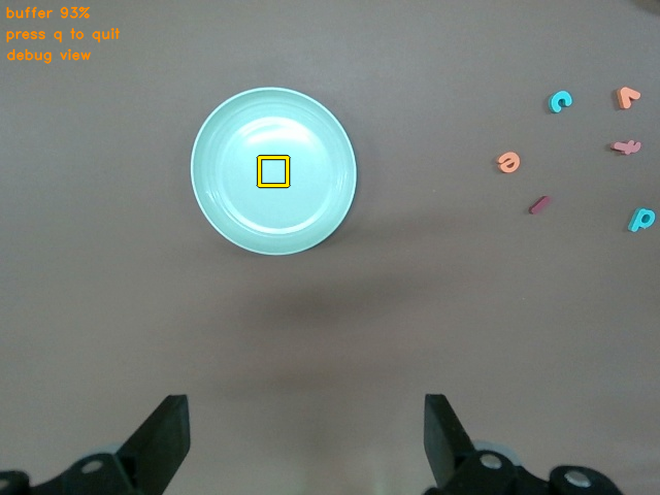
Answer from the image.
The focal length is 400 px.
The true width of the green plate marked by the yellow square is 19.7cm.
